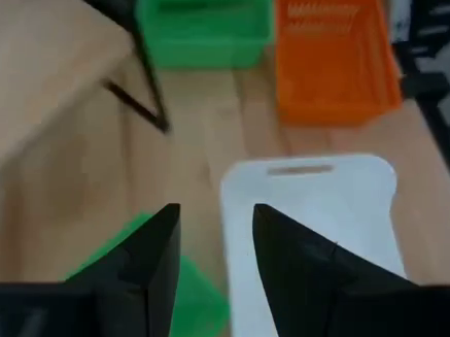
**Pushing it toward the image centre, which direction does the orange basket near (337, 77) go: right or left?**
left

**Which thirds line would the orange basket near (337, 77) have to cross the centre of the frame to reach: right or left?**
left

